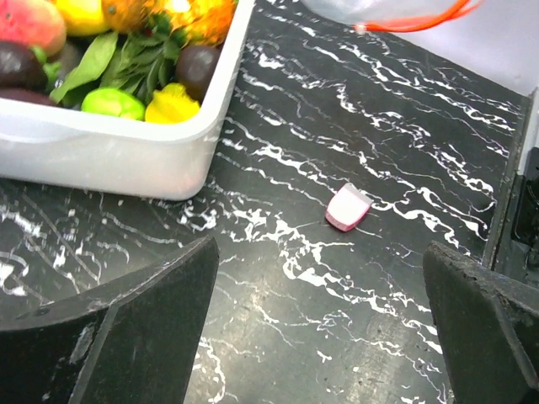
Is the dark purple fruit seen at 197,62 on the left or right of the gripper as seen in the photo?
left
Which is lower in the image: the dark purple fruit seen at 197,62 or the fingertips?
the fingertips
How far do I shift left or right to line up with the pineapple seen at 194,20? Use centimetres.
15.4 cm left
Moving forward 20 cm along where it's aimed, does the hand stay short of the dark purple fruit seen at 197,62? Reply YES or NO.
YES
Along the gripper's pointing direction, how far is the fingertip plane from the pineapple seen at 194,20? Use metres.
approx. 0.362 m
